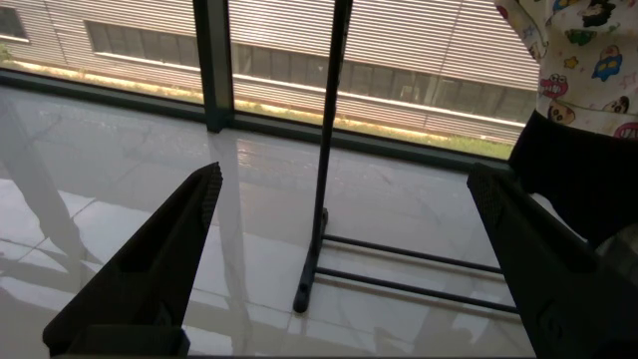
Find the depth of point (x=251, y=329).
About 76.9 cm
whats closer to the camera point (x=209, y=325) or point (x=381, y=261)
Point (x=209, y=325)
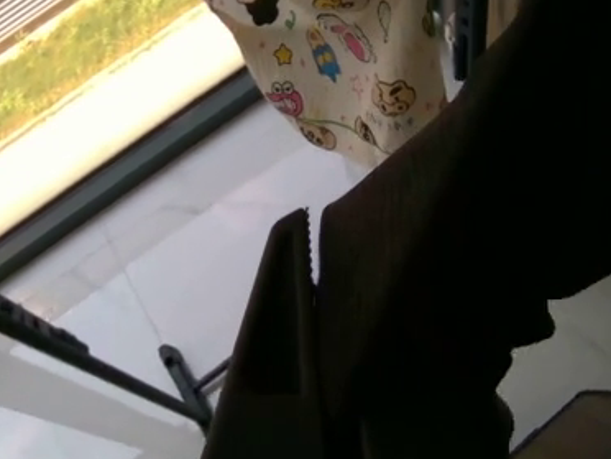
Find the depth of point (x=128, y=273).
About 104.5 cm
whats closer to the camera point (x=606, y=331) or point (x=145, y=277)
Point (x=606, y=331)
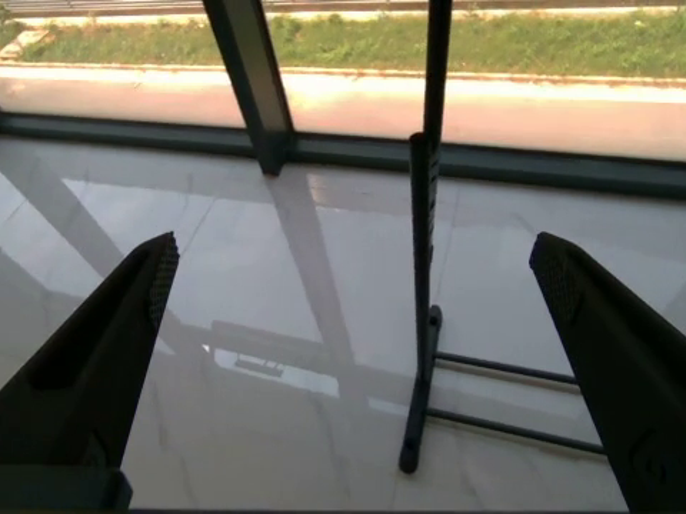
Find the depth of point (x=215, y=194).
About 118.8 cm
whats closer to the camera point (x=60, y=142) or point (x=326, y=147)
Point (x=326, y=147)
